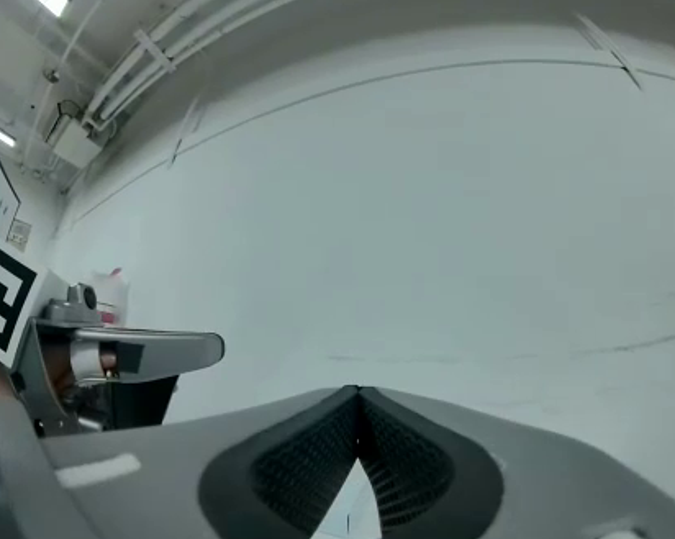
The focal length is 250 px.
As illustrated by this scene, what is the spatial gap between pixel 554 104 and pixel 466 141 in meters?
0.383

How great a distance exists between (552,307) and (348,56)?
1.362 metres

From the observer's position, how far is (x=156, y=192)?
1.308 metres

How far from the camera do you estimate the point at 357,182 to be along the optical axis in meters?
0.752

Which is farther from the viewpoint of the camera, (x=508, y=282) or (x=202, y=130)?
(x=202, y=130)

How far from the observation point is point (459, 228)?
23.39 inches

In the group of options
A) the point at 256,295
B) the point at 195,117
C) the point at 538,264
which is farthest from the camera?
the point at 195,117

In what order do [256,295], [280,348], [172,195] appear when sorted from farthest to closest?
[172,195]
[256,295]
[280,348]

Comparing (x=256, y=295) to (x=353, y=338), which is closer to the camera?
(x=353, y=338)

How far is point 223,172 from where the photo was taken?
1052 millimetres

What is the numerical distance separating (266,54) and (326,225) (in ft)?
5.019

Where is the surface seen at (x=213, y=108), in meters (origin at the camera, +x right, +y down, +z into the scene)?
(-0.812, -1.025, 1.359)

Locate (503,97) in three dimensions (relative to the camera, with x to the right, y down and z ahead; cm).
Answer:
(55.8, -59.6, 63.6)

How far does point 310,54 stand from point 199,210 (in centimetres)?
105.2

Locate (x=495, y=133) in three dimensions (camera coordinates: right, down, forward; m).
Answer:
(0.481, -0.425, 0.618)

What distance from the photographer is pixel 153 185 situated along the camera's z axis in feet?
4.466

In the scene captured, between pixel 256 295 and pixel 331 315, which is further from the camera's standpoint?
pixel 256 295

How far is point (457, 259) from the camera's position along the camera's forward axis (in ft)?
1.891

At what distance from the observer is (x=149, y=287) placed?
1064 millimetres

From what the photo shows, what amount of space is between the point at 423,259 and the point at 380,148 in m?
0.410

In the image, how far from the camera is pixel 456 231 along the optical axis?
0.596m

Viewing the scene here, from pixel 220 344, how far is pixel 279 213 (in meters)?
0.718

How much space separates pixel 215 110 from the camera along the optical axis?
133.7 cm
